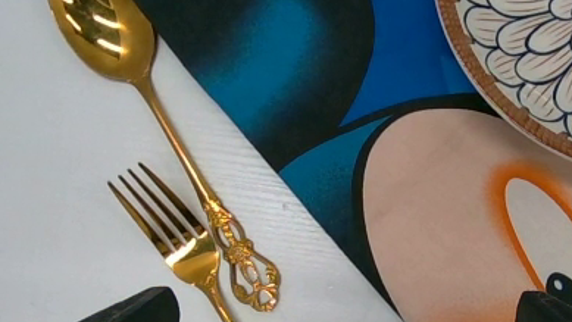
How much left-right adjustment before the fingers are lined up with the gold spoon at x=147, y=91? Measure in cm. 10.9 cm left.
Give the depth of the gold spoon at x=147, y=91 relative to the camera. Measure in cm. Around 29.7 cm.
